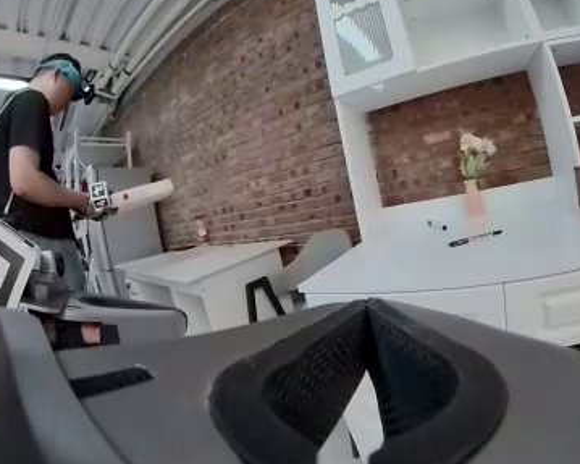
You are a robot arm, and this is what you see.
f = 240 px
The depth at point 482,139 is 626 millimeters.
Of point 553,149 and point 277,306, the shallower in depth is point 553,149.
In this image, point 307,126 is behind point 422,202 by roughly 324 millimeters.
Point 372,126 sits 996 millimeters from the camera.
